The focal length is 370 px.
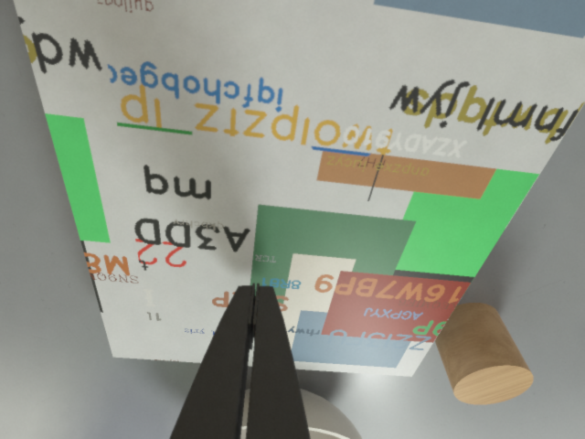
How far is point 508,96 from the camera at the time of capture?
10.3 cm

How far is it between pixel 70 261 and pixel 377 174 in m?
0.139

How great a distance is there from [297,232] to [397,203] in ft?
0.118

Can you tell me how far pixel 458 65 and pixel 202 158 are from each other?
7.7 centimetres

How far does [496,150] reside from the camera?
0.371 ft

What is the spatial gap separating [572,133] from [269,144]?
0.353 ft

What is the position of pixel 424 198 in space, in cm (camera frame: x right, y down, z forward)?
(4.4, -0.7, 12.4)

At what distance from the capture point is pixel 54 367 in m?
0.217

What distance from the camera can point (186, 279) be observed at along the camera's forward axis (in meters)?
0.146

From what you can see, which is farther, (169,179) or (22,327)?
(22,327)

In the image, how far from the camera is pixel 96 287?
0.149 metres

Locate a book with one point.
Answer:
(299, 158)

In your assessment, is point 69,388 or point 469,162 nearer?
point 469,162

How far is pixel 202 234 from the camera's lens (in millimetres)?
132

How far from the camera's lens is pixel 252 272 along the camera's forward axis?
0.144 m

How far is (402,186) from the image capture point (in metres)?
0.121

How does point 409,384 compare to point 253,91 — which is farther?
point 409,384

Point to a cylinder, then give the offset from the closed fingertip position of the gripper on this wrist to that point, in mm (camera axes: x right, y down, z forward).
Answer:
(482, 356), offset (98, 31, 21)

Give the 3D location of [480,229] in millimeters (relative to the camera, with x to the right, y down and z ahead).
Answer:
(67, 3, 132)
